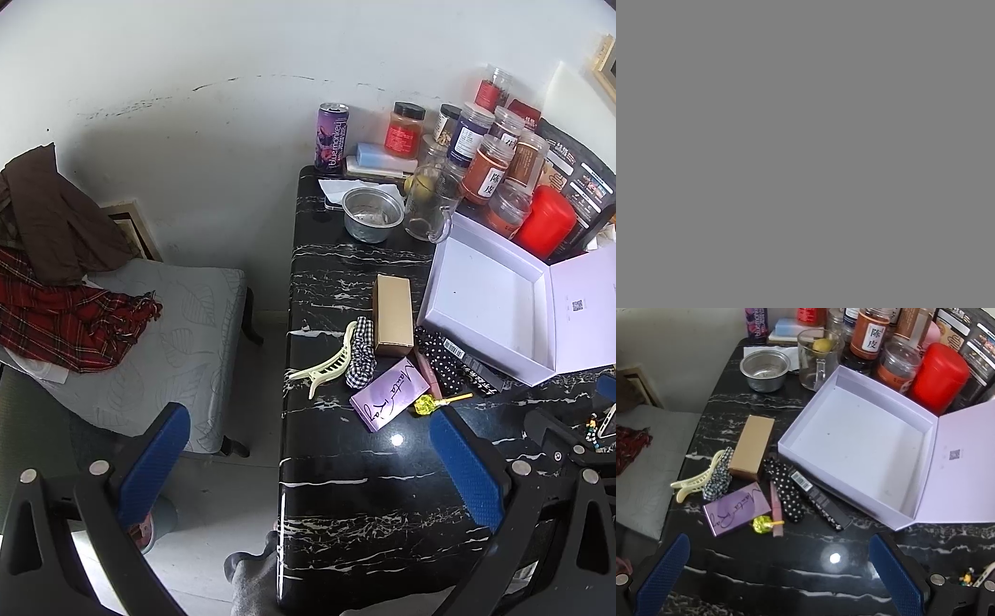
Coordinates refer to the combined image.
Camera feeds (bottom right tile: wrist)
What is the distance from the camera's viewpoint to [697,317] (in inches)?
18.37

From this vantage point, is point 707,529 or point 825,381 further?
point 825,381

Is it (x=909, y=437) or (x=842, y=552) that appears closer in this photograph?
(x=842, y=552)

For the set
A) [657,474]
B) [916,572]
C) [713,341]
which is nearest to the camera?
[916,572]

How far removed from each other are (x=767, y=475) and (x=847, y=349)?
0.291 m

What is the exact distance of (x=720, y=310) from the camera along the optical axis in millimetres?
454

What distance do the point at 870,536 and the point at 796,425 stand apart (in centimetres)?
20.4

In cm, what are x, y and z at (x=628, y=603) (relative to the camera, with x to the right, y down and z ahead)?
(-5.9, 4.9, 4.4)

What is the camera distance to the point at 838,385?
435 mm

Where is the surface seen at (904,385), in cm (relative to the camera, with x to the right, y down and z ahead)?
(20.5, -15.4, 39.1)

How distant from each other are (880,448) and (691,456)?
335 millimetres

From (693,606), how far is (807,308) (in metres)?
0.602

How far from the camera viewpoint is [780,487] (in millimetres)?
303

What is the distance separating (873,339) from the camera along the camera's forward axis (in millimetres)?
339

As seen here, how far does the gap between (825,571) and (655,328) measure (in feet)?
2.597

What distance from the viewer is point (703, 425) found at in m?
0.375

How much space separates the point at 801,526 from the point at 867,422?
23.0 centimetres

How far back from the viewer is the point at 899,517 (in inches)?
10.85

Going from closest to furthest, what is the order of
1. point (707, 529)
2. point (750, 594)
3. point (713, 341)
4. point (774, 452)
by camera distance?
point (750, 594), point (707, 529), point (774, 452), point (713, 341)

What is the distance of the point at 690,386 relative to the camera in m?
0.715

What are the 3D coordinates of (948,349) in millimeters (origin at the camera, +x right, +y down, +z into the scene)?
(292, -223, 327)

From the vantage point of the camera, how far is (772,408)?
0.403m

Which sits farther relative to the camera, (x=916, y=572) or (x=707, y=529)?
(x=707, y=529)
